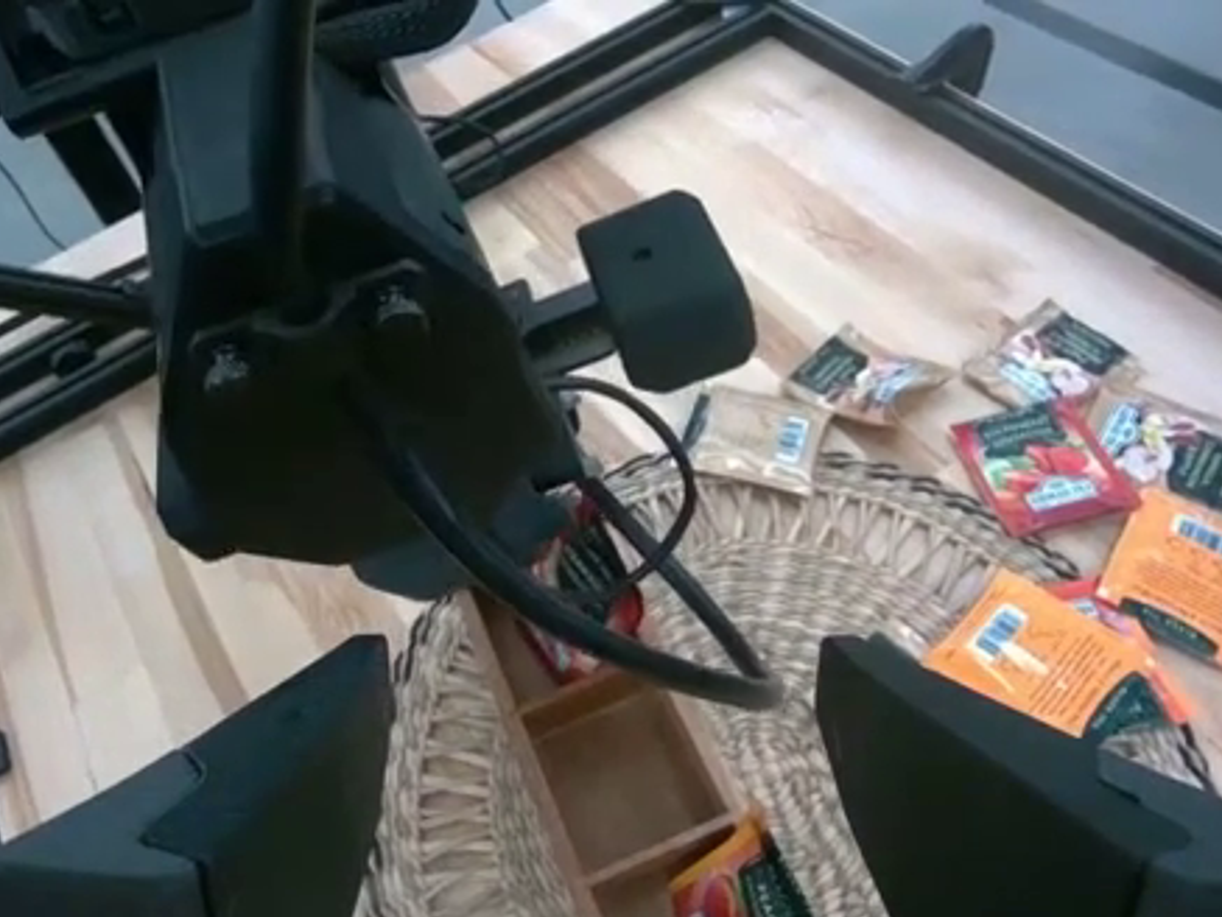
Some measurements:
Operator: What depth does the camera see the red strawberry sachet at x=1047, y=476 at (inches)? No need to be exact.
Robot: I'd estimate 18 inches.
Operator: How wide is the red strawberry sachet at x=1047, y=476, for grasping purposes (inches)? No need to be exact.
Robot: It measures about 3 inches.
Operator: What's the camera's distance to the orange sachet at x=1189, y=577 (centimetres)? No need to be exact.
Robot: Its depth is about 43 centimetres.
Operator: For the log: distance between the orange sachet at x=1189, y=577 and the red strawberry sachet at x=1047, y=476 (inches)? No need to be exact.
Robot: Best guess: 3 inches.
